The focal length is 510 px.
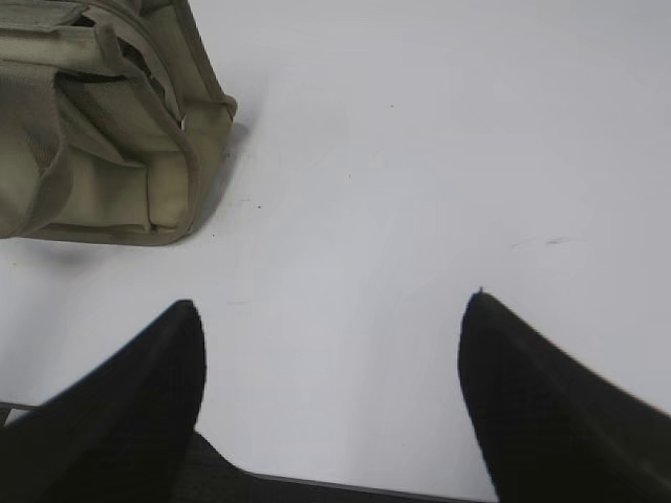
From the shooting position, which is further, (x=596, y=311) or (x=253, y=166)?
(x=253, y=166)

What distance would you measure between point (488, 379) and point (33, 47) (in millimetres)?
304

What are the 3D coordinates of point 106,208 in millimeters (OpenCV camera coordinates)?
(-175, -18, 391)

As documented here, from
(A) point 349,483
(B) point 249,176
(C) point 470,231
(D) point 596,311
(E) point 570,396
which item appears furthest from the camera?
(B) point 249,176

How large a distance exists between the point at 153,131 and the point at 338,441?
238mm

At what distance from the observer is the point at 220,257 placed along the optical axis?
407mm

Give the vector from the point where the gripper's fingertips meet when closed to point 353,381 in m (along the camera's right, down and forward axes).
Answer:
(0.012, 0.074, 0.222)

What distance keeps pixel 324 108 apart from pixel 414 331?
23.8 centimetres

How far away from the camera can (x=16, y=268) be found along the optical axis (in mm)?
416

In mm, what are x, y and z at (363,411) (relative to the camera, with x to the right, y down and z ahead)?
(16, 115, 333)

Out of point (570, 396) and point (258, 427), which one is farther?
point (258, 427)

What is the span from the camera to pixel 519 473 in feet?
0.296

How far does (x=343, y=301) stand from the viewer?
1.237 ft

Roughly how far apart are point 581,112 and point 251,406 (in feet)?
1.215

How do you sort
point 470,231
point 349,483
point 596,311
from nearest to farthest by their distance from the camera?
1. point 349,483
2. point 596,311
3. point 470,231

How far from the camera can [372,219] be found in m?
0.415

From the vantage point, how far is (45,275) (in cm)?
41.1

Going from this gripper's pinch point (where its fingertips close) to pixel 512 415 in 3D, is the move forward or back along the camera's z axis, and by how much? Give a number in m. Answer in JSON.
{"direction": "back", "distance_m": 0.028}

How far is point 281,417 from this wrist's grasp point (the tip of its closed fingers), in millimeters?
237

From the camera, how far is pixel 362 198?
1.403 ft

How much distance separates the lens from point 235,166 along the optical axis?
459 millimetres

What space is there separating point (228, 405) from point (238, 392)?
0.010m

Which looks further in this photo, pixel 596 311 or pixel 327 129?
pixel 327 129

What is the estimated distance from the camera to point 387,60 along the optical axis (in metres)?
0.521

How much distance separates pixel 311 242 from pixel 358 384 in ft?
0.388

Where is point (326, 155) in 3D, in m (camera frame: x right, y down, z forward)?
(-0.010, -0.068, 0.457)

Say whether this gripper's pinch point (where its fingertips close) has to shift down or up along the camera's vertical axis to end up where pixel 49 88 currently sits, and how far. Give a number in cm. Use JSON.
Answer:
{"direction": "up", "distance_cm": 10.7}
